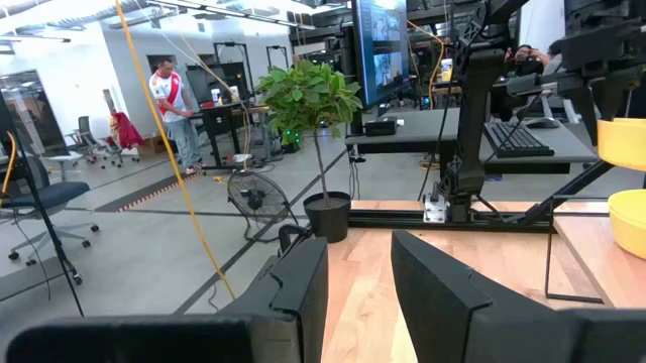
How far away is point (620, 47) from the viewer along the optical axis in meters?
0.343

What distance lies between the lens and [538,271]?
1.983 ft

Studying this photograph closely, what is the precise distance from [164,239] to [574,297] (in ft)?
9.820

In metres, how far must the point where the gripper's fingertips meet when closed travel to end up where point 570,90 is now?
0.420

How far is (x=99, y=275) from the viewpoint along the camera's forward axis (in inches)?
94.56

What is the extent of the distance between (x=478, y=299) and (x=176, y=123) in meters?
5.099

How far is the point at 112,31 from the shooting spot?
5146 millimetres

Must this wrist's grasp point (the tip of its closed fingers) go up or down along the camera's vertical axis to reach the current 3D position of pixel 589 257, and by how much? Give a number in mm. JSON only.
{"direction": "down", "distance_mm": 68}

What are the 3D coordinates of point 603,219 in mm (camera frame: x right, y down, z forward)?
(401, 50, 467)

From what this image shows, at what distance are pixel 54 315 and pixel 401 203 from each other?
2.318 m

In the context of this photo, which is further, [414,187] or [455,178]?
[414,187]

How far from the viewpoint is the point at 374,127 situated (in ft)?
4.014

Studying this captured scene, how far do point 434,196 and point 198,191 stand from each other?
146.85 inches

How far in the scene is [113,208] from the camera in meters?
3.836

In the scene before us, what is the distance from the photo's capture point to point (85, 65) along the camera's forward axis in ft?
16.840

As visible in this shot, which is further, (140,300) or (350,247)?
(140,300)

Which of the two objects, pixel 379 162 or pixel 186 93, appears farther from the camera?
pixel 186 93

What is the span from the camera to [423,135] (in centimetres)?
114.2

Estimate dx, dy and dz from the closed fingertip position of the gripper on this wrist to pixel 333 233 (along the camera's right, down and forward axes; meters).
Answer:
(0.009, 0.098, 0.684)

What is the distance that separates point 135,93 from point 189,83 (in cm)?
182.0

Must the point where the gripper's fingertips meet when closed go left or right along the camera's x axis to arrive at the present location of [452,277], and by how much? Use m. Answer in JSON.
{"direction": "right", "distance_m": 0.018}

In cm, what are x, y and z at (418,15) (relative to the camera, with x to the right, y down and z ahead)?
(146.5, -267.5, 511.9)

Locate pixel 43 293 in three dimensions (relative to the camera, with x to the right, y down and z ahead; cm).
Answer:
(-197.1, 76.3, 226.2)

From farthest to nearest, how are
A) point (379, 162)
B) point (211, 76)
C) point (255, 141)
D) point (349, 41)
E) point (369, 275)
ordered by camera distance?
1. point (255, 141)
2. point (211, 76)
3. point (379, 162)
4. point (349, 41)
5. point (369, 275)

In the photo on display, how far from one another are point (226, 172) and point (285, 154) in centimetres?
94.0

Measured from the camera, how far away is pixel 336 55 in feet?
3.937

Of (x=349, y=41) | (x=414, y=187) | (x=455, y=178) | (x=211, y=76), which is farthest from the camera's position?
(x=211, y=76)
